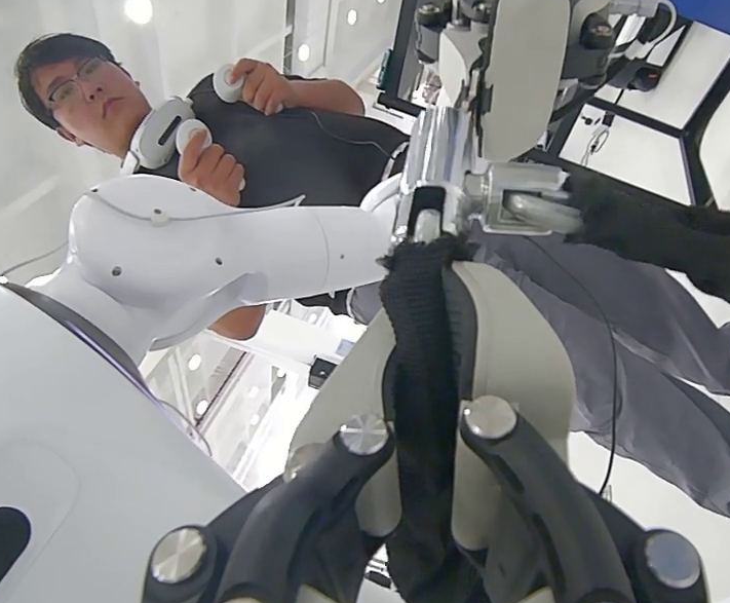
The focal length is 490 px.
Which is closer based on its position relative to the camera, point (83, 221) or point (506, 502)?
point (506, 502)

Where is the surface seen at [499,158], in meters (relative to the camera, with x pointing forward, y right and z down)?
(0.186, 0.052, -0.055)

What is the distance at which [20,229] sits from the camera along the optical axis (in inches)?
121.39

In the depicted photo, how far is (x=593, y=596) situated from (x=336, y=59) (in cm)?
562.4

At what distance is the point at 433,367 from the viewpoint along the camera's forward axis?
0.352ft

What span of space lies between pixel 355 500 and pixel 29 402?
236 millimetres

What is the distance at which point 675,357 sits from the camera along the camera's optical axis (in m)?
0.960

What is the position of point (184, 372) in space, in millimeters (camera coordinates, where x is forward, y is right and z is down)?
(4489, -1514, 617)

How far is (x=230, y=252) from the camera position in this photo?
0.424 meters

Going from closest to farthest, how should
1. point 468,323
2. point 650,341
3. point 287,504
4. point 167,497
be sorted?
1. point 287,504
2. point 468,323
3. point 167,497
4. point 650,341

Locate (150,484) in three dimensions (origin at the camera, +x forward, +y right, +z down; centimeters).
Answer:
(27.8, -11.2, 9.7)

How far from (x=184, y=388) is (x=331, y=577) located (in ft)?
15.556

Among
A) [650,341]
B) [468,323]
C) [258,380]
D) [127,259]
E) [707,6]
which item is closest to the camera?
[468,323]

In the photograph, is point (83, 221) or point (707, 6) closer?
point (83, 221)

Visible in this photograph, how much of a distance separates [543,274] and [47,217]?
10.578 feet

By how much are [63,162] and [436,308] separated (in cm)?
364.9

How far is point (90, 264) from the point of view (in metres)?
0.374

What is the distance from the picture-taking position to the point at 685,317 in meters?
0.950

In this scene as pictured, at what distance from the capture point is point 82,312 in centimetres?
35.5

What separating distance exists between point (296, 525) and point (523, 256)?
914 mm

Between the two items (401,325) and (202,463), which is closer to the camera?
(401,325)

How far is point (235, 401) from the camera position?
16.139 ft

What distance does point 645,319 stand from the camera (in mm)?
937
